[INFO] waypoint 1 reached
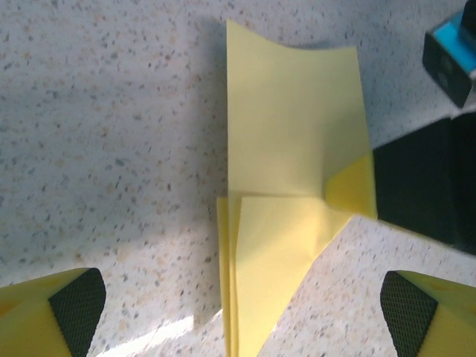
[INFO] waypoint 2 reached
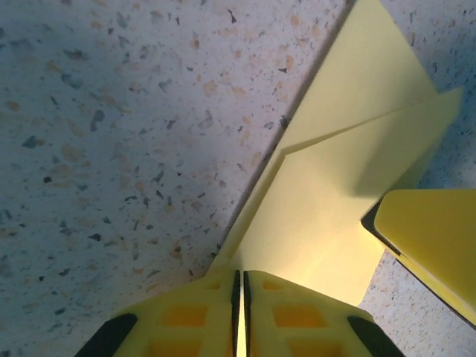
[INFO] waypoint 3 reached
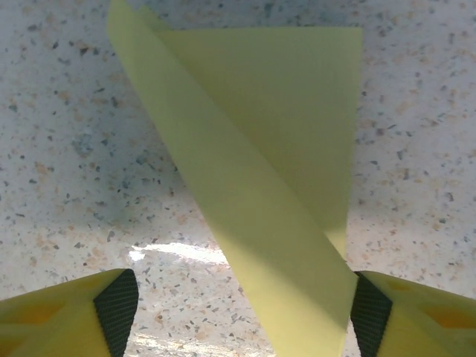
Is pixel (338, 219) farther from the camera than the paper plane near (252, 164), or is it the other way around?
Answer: pixel (338, 219)
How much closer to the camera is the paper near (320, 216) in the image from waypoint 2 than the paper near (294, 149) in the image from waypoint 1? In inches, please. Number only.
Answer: 2.9
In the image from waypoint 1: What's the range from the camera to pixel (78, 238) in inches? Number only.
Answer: 5.7
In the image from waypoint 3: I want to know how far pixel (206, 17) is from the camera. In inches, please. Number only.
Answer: 3.8
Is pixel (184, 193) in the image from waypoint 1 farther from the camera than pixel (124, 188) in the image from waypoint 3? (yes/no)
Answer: yes
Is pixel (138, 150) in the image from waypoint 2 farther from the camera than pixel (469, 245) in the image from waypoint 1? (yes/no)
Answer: no
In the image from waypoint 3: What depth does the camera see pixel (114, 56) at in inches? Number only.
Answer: 3.8
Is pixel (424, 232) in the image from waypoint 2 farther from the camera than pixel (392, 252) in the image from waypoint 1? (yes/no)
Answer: no
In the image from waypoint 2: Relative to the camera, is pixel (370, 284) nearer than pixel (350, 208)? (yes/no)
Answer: no
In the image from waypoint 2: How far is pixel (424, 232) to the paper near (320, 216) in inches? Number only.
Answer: 1.4
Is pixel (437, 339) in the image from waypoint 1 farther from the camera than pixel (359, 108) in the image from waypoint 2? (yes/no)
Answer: no
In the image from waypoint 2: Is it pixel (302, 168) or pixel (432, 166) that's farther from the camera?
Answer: pixel (432, 166)
